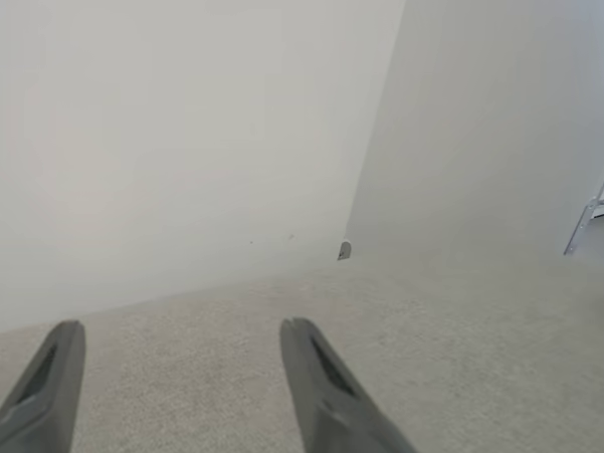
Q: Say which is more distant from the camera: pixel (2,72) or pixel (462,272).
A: Pixel (462,272)
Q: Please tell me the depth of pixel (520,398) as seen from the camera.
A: Approximately 0.300 m
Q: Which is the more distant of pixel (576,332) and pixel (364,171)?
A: Pixel (364,171)
